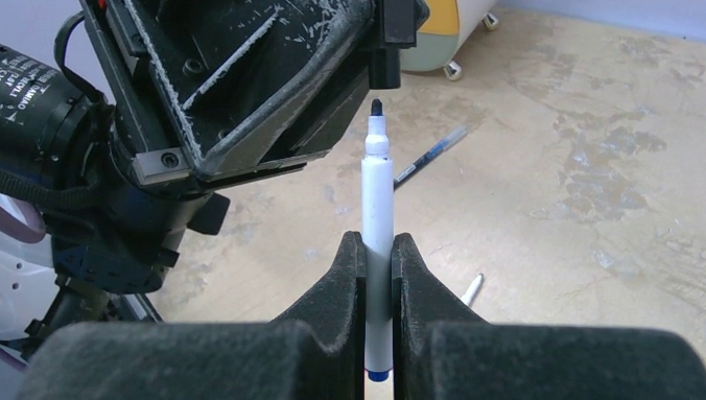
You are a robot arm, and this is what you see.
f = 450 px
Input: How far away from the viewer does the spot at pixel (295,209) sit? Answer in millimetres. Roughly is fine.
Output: 617
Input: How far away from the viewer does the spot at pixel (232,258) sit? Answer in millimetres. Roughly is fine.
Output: 604
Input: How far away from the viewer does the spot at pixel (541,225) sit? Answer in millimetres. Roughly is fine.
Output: 470
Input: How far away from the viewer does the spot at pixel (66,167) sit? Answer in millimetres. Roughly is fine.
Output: 227
